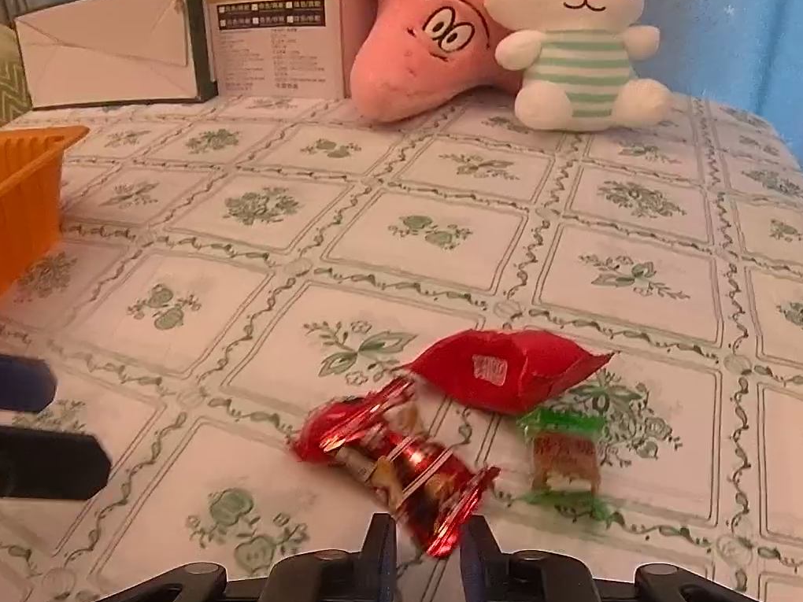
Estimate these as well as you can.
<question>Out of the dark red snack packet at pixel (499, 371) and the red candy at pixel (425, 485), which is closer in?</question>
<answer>The red candy.</answer>
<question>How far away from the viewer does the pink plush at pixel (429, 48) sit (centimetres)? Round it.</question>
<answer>Around 38 cm.</answer>
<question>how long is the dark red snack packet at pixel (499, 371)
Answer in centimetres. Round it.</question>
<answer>Around 6 cm.</answer>
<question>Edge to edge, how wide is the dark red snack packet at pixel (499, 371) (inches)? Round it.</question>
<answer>Around 1 in.</answer>
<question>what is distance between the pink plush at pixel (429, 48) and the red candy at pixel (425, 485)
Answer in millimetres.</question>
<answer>Around 354 mm.</answer>
